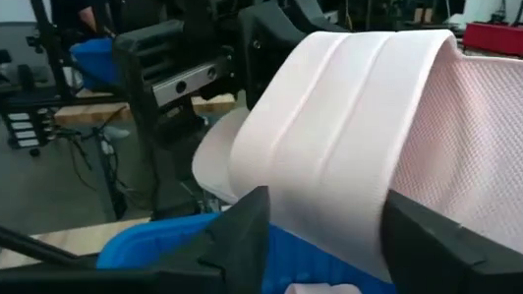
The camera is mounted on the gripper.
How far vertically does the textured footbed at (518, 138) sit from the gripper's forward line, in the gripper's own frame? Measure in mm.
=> 17 millimetres up
